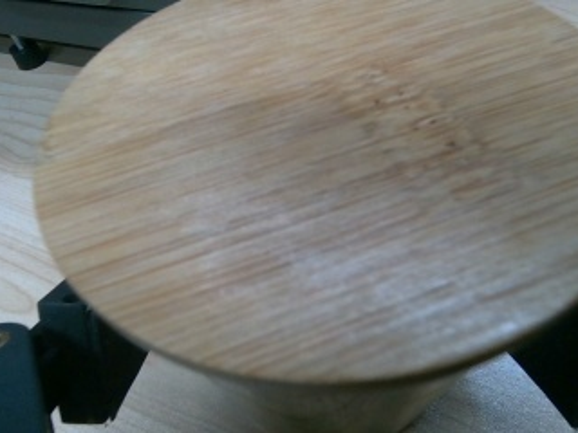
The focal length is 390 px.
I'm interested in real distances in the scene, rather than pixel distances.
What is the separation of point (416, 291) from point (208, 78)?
0.037 m

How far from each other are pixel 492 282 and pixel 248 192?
0.023 m

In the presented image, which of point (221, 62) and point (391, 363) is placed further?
point (221, 62)

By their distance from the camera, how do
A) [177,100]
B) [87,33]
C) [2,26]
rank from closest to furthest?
[177,100] < [87,33] < [2,26]

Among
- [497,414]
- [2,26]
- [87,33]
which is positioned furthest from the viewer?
[2,26]

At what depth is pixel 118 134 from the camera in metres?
0.046

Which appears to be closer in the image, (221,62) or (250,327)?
(250,327)

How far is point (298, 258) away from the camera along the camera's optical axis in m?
0.035

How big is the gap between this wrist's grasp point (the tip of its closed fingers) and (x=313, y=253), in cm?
7.8

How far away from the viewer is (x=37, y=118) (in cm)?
19.5

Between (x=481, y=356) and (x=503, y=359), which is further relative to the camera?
(x=503, y=359)

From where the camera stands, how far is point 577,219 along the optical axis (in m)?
0.034

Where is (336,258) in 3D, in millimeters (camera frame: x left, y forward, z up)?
(-4, 35, -4)

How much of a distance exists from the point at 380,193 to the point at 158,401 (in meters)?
0.104

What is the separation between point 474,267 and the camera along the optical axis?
0.033 m

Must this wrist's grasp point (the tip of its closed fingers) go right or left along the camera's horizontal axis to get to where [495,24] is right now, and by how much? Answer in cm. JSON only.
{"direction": "right", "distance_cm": 1.8}

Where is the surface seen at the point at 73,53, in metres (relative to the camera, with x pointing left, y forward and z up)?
(0.126, 0.227, 0.095)

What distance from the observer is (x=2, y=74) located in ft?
0.727

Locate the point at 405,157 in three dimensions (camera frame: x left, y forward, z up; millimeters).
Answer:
(-12, 40, 6)

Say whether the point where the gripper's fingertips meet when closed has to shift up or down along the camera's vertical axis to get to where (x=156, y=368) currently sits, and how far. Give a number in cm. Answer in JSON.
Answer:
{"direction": "down", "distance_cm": 3.9}

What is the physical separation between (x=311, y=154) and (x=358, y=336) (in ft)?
0.064

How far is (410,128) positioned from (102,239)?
0.034 meters

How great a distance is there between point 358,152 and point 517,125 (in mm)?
17

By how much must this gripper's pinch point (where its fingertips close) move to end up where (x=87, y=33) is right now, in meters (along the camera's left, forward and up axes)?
(0.104, 0.072, 0.093)

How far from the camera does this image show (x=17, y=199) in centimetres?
16.4

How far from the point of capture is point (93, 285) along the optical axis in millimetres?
33

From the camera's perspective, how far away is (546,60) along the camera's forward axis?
46 millimetres
